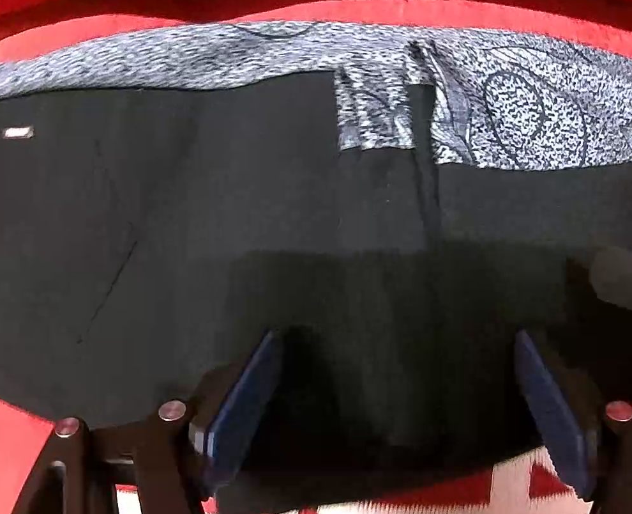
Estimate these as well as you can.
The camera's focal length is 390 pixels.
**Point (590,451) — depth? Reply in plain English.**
About 2.2 inches.

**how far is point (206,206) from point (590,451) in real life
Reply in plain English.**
My estimate is 6.2 inches.

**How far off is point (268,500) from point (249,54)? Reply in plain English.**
It's about 7.8 inches.

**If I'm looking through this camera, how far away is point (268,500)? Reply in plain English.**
Somewhere near 5.4 inches.

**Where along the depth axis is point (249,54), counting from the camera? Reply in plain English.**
That's 7.0 inches.

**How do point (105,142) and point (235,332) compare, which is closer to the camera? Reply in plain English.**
Point (235,332), by the look of it.

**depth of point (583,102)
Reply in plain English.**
The camera is 5.1 inches from point (583,102).

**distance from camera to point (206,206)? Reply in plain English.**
I'd say 6.5 inches.

